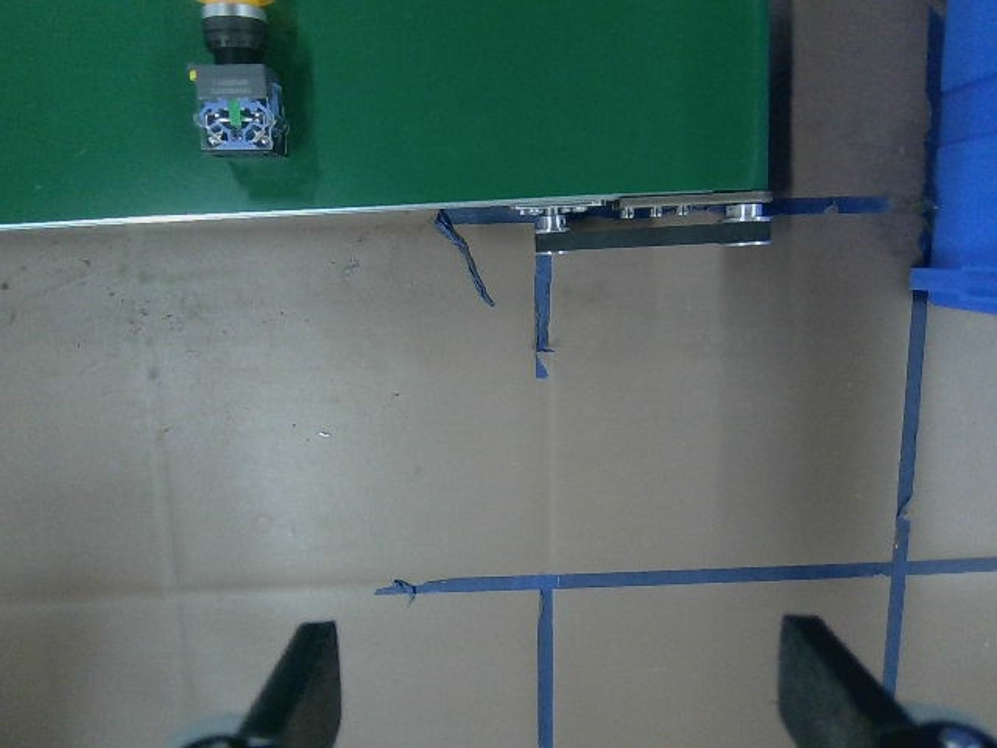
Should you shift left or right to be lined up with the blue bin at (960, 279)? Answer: right
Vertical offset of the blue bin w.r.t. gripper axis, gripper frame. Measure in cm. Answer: 8.3 up
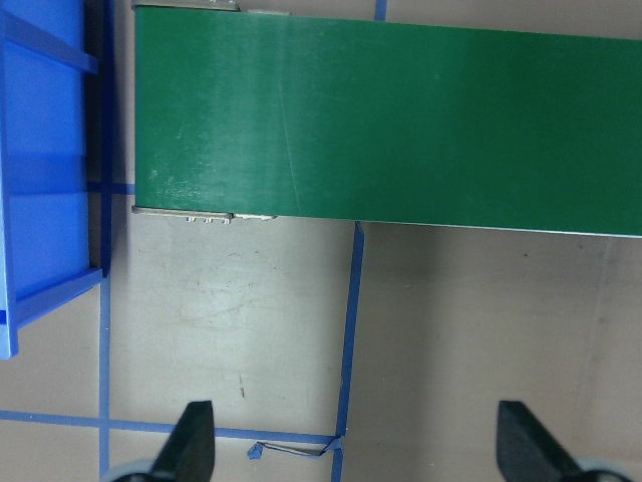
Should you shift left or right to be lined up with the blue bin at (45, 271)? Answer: left
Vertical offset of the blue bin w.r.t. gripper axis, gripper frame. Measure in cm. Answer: 1.1 up
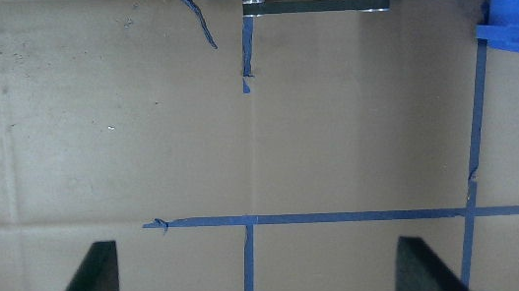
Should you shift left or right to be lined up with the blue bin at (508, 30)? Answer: right
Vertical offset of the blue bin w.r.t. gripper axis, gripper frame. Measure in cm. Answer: 7.8 up
